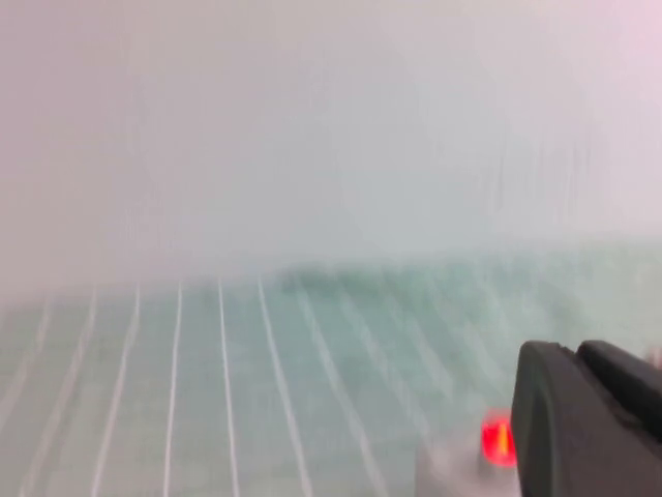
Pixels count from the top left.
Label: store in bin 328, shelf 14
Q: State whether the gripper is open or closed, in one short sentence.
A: The gripper looks closed, with its fingers together.
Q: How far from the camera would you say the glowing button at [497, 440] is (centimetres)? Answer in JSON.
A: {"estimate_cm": 33.4}
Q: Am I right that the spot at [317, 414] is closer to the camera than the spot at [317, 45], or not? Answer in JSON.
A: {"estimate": true}
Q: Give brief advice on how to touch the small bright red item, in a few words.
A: Approach slowly and touch it gently
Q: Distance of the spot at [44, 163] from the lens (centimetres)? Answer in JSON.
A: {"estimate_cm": 67.6}
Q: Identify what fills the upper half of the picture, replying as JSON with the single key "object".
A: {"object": "plain pale wall or backdrop"}
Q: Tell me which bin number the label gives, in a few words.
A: Bin 328
